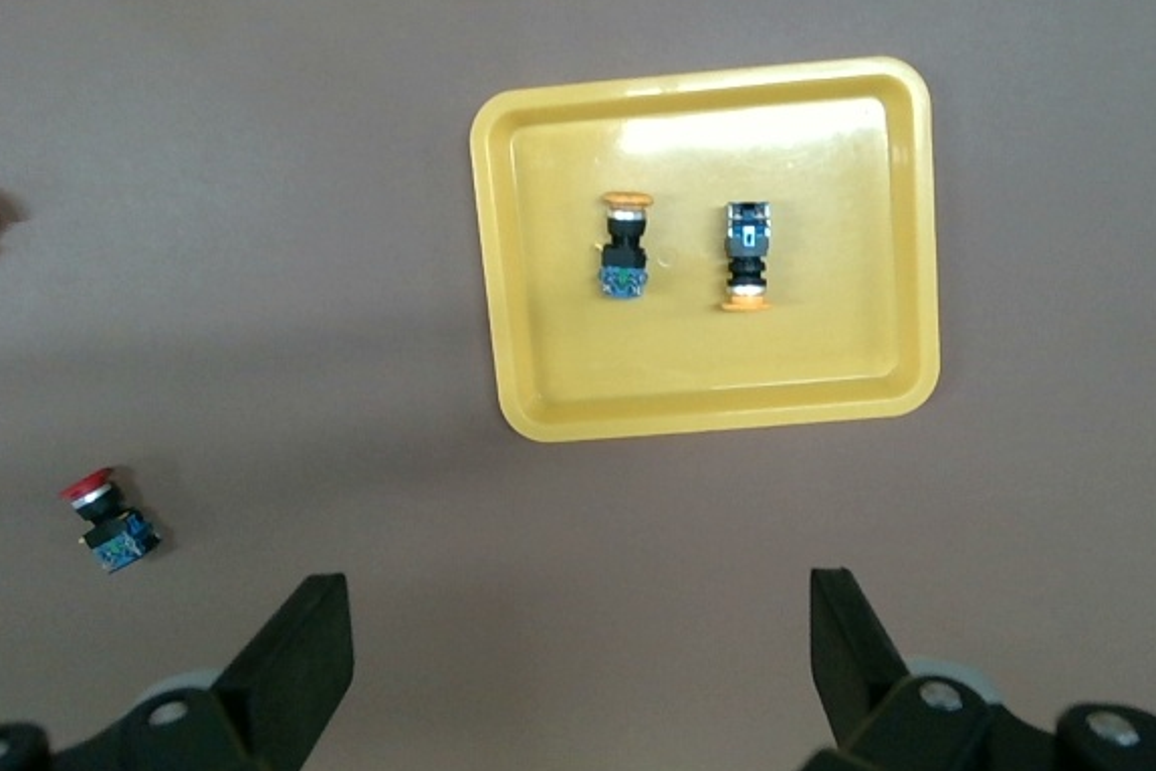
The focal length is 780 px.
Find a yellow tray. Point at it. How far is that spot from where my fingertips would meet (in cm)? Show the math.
Where the fingertips would meet: pixel (580, 584), depth ≈ 16.4 cm
Yellow tray: pixel (826, 140), depth ≈ 58.7 cm
Ahead = object depth - fingertip depth = 58.7 - 16.4 = 42.3 cm
Right of the fingertips ≈ 15.7 cm
Down from the fingertips ≈ -18.0 cm
Distance = √(ahead² + right² + down²) = √(42.3² + 15.7² + (-18.0)²) = 48.6 cm
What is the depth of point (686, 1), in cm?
57.7
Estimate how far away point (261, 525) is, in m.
0.646
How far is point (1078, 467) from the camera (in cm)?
60.9
